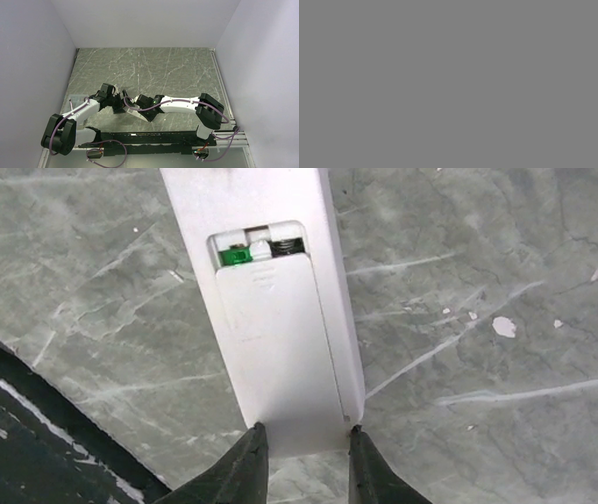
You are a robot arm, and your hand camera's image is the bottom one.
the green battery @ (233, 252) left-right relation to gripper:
Left
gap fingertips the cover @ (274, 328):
0.038 m
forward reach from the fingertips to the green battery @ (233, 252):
0.018 m
